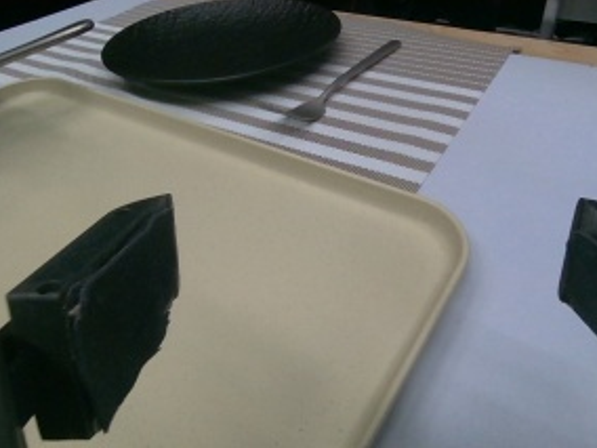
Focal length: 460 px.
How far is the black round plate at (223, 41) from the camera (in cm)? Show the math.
True size ≈ 20.5 cm
Edges: (104, 63), (337, 17)
Apparent size = √((337 - 104)² + (63 - 17)²) = 237 px
Depth = focal length × true size / apparent size = 460 × 20.5 / 237 = 39.8 cm
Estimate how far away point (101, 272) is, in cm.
6.4
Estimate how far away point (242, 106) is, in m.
0.342
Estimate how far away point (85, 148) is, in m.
0.302
